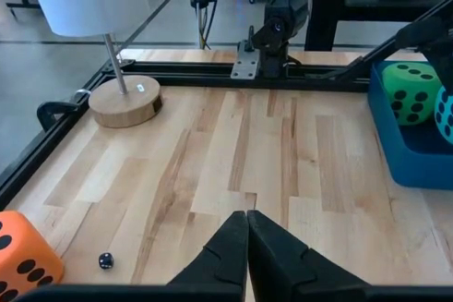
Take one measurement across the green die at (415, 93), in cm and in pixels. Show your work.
True span ≈ 10.2 cm
Endpoints: (404, 62), (425, 120)
Apparent span = √((425 - 404)² + (120 - 62)²) = 62 px
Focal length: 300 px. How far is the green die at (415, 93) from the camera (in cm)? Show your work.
Distance = focal length × true span / apparent span = 300 × 10.2 / 62 = 49.4 cm
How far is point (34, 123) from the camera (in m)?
2.251
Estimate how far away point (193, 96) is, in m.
0.613
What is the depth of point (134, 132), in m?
0.542
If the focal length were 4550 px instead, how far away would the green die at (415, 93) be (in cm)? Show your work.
Distance = focal length × true span / apparent span = 4550 × 10.2 / 62 = 748.5 cm
